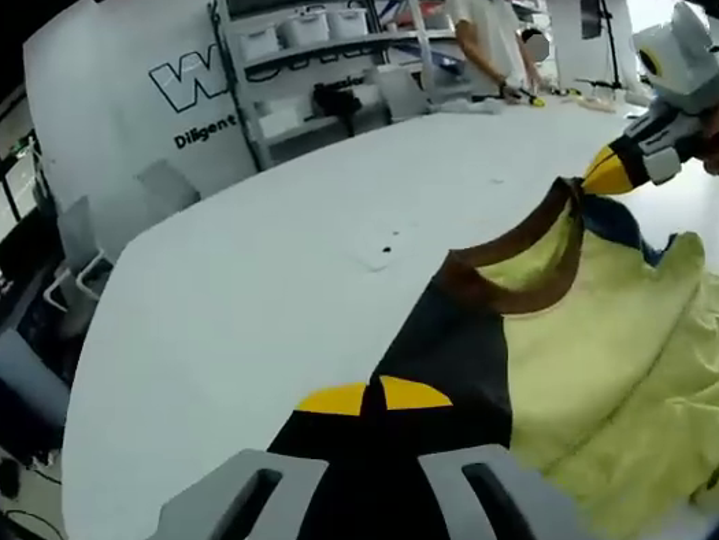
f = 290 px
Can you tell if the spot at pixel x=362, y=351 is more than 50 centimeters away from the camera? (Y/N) N.
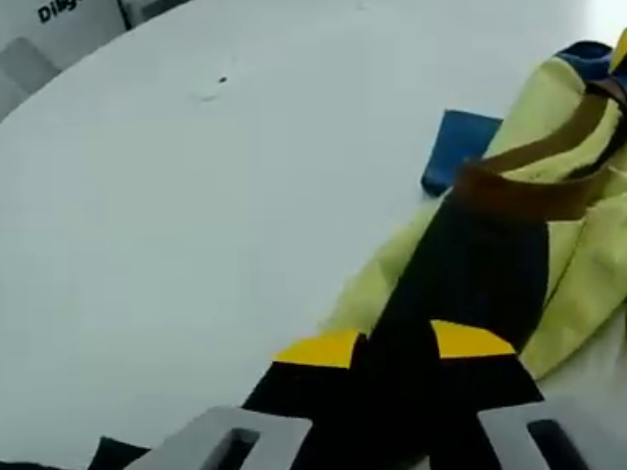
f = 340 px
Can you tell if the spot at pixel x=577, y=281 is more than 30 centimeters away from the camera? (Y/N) N.
